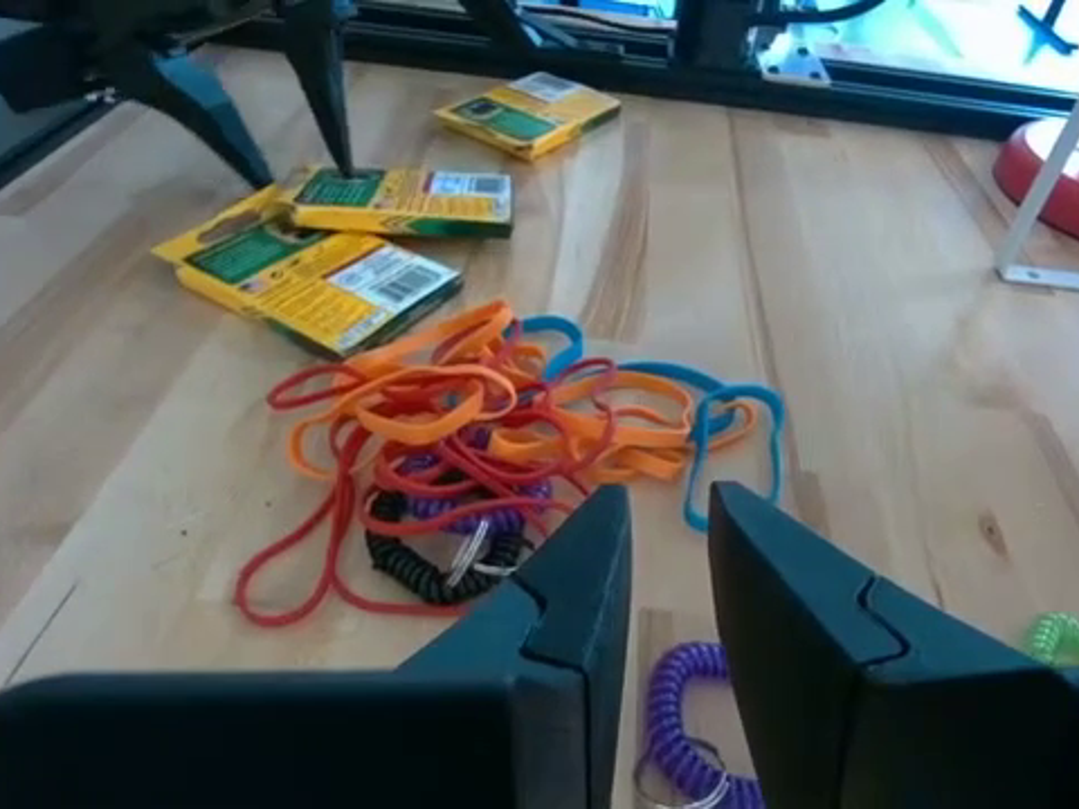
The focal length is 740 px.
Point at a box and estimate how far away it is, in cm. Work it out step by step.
Pixel: (385, 201)
Opposite edges: (279, 199), (511, 204)
Apparent size = sqrt((511 - 279)^2 + (204 - 199)^2) = 232 px
True size: about 11.0 cm
Depth = focal length * true size / apparent size = 740 * 11.0 / 232 = 35.1 cm
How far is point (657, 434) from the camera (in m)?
0.264
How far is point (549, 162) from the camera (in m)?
0.431
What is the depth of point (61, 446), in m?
0.246
